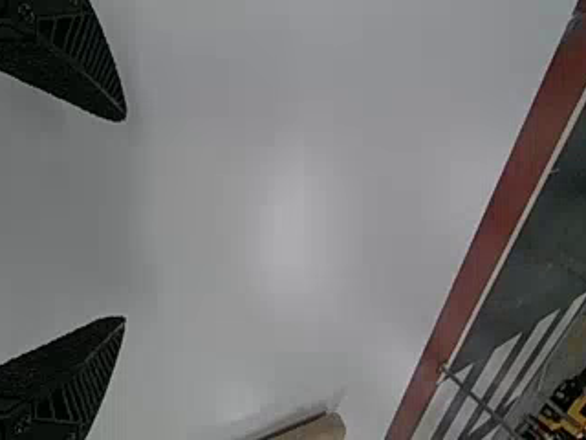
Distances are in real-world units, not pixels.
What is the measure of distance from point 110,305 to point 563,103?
2.743 m

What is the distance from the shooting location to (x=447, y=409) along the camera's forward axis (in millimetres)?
4056

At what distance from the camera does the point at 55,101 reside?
18.4 cm

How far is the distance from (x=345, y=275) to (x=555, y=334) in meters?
6.007

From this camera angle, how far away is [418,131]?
0.344 metres

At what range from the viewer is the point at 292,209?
306mm

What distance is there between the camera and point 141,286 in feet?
0.860

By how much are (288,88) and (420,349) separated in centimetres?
48.4

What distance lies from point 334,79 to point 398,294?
0.290m

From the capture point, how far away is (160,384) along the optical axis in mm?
319

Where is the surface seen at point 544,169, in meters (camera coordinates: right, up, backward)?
(1.622, 0.325, -2.582)

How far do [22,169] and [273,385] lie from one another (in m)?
0.325

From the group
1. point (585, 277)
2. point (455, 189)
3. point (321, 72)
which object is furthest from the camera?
point (585, 277)

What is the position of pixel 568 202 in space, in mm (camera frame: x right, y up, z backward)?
(2128, 134, -3098)

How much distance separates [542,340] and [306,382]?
5552mm

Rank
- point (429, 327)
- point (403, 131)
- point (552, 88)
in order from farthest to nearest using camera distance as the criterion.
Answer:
point (552, 88)
point (429, 327)
point (403, 131)

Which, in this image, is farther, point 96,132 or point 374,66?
point 374,66

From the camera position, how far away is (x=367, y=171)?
333 millimetres

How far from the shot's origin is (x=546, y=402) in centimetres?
679.6

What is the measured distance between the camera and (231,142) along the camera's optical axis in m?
0.247

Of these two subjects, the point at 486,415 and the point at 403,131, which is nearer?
the point at 403,131

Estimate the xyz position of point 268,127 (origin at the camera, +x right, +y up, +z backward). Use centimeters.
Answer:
(-1.6, 6.0, -25.7)
